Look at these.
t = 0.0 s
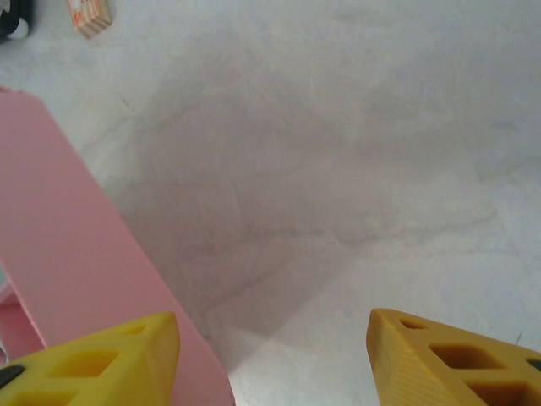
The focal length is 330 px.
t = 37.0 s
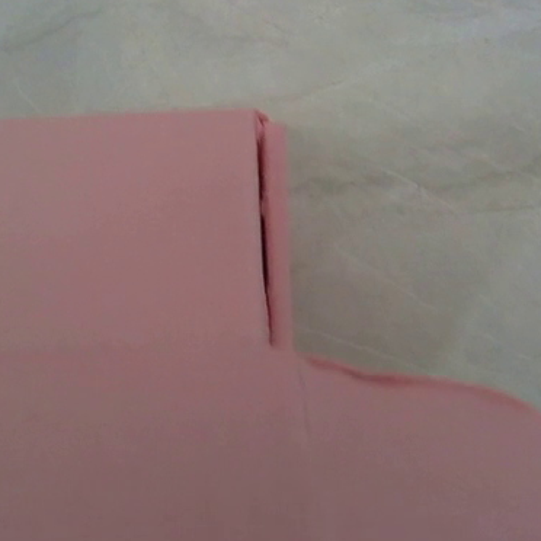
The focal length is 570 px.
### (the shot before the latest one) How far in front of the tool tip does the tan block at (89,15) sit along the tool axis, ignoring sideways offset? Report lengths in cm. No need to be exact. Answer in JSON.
{"result_cm": 25}

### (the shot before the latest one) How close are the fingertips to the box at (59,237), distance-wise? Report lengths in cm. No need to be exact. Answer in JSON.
{"result_cm": 7}

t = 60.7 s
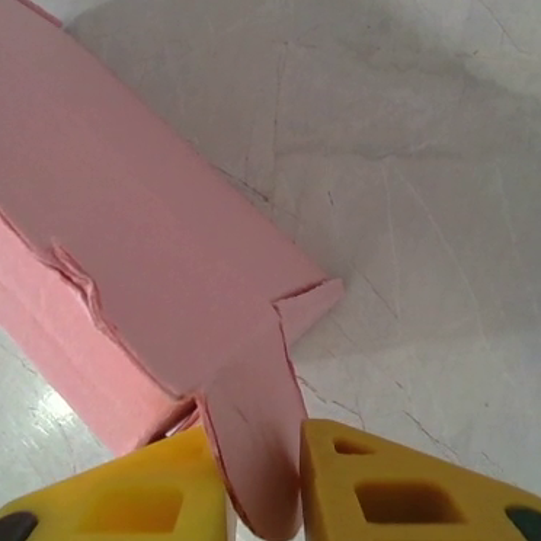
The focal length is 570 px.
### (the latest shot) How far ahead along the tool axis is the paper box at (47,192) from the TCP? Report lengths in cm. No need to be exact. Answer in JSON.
{"result_cm": 2}

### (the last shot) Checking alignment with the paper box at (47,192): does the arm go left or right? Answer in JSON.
{"result": "left"}

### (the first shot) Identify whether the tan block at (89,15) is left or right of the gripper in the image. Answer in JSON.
{"result": "left"}

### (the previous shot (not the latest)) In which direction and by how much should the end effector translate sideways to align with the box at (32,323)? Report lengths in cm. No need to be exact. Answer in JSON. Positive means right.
{"right_cm": -5}

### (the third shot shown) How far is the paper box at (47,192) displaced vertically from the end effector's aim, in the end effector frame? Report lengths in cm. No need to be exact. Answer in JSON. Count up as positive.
{"up_cm": 4}

